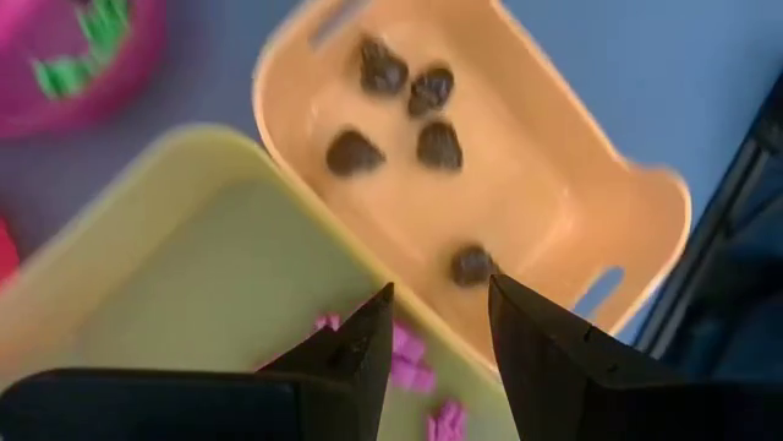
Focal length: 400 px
In this photo, with respect to the orange tray at x=537, y=184, does the yellow tray at x=209, y=282 appear left or right? Format: JSON
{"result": "left"}
Quick one: in the image, is the yellow tray at x=209, y=282 down or up from the orange tray at x=537, y=184? Format: JSON
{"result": "down"}
